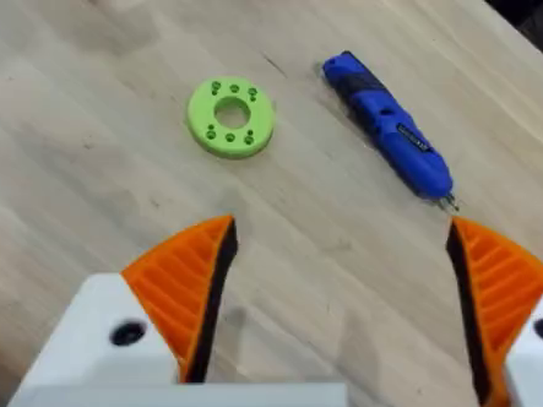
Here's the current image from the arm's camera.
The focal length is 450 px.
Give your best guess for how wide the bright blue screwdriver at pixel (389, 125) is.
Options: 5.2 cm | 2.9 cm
5.2 cm
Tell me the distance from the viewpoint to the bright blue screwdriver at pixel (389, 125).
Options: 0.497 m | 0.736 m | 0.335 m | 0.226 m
0.497 m
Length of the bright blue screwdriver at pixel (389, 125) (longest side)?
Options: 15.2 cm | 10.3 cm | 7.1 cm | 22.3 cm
22.3 cm
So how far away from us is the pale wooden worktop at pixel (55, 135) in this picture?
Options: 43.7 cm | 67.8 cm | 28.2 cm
43.7 cm
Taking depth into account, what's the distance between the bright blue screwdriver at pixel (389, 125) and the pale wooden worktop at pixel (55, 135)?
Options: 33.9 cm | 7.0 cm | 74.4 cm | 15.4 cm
33.9 cm
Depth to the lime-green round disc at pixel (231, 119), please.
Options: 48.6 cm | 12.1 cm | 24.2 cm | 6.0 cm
48.6 cm
